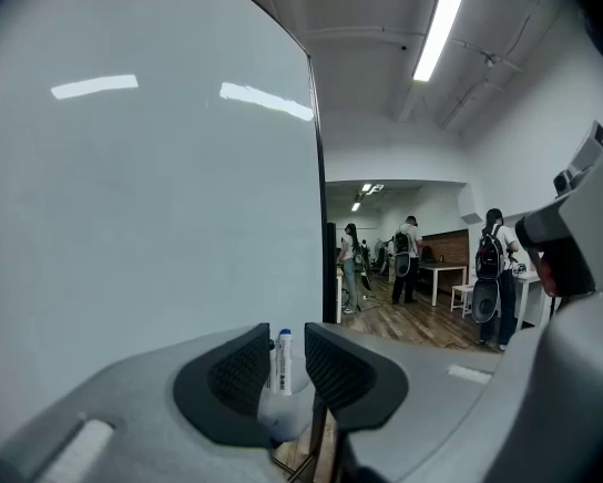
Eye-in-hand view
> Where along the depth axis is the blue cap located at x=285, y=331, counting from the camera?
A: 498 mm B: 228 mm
B
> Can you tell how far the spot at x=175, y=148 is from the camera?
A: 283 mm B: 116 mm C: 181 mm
B
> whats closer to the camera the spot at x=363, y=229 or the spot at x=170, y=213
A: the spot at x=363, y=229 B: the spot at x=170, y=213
B
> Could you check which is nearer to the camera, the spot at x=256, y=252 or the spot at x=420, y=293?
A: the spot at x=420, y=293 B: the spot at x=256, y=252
B
